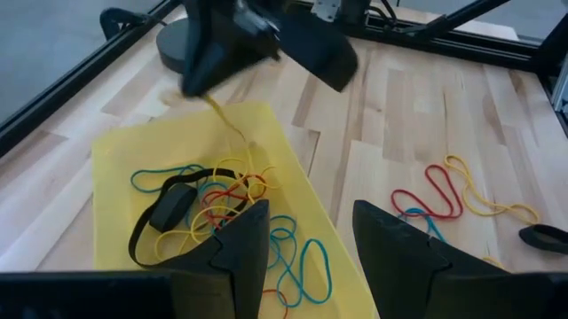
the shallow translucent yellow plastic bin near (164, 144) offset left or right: 15.2 cm left
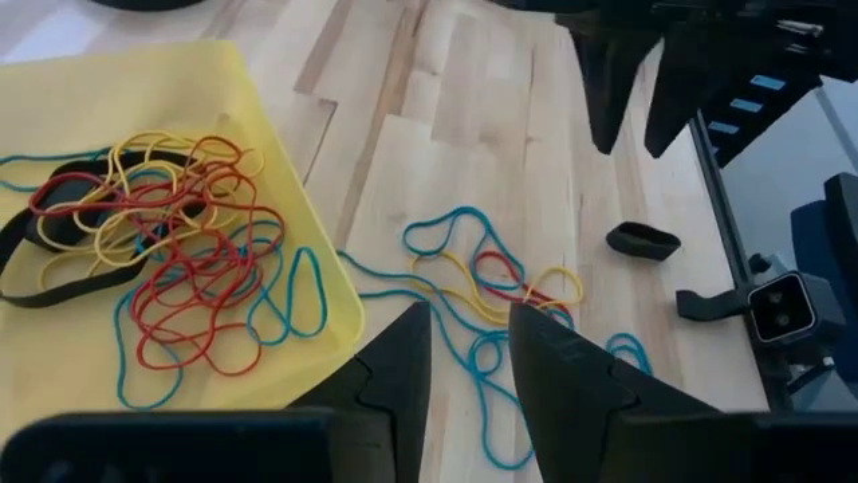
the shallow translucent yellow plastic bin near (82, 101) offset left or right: 26.1 cm left
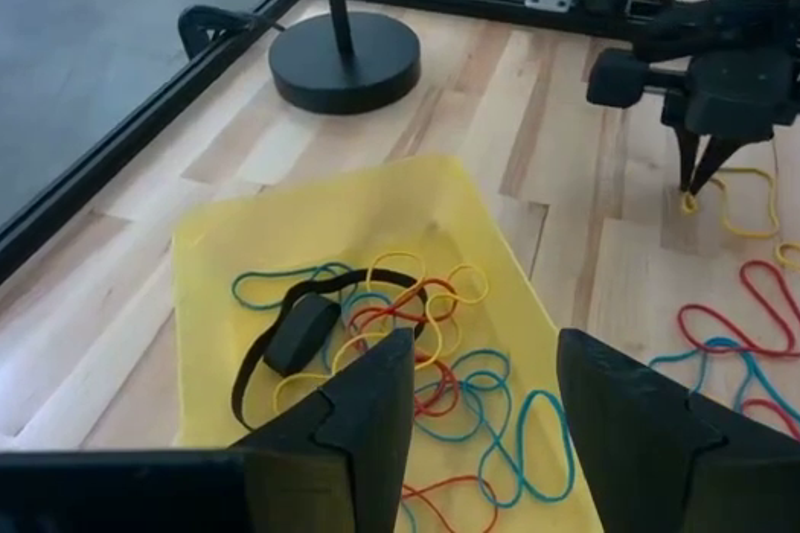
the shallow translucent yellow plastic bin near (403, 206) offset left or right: 4.0 cm left
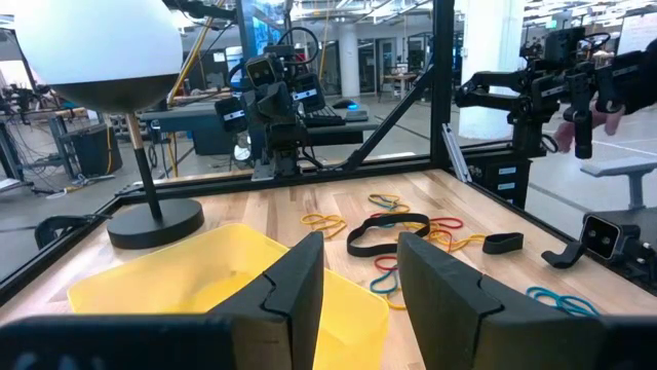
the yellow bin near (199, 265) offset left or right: 15.8 cm left
